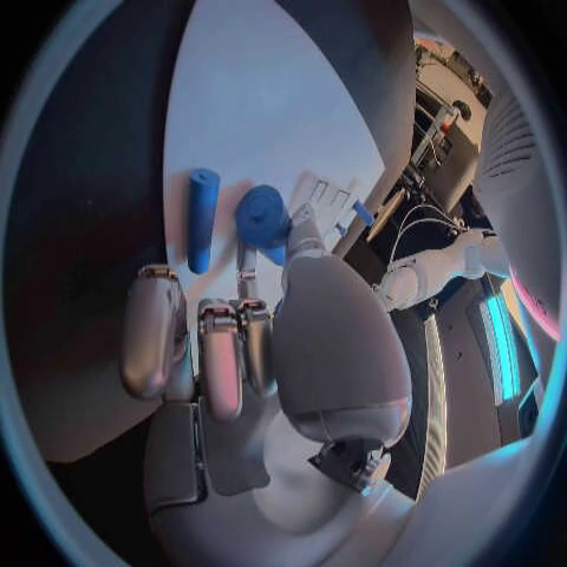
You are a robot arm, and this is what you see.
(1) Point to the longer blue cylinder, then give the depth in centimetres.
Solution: x=202, y=219, 7 centimeters
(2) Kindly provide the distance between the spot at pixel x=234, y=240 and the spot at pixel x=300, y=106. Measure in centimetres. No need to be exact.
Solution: about 9 centimeters
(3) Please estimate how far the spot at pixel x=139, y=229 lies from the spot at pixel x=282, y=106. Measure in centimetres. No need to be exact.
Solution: about 10 centimeters
